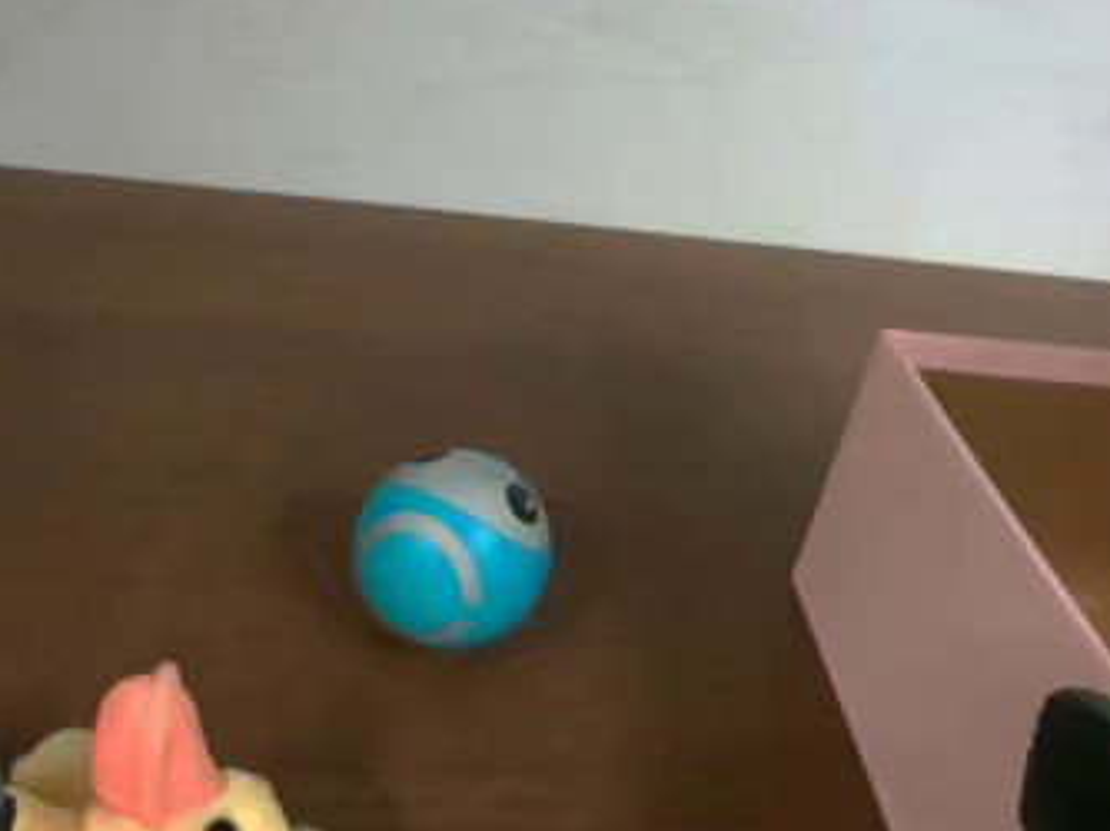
> the blue-striped ball how wide
About 55 mm.
